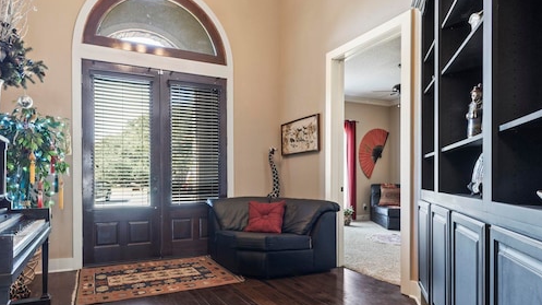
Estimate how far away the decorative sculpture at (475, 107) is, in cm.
181.7
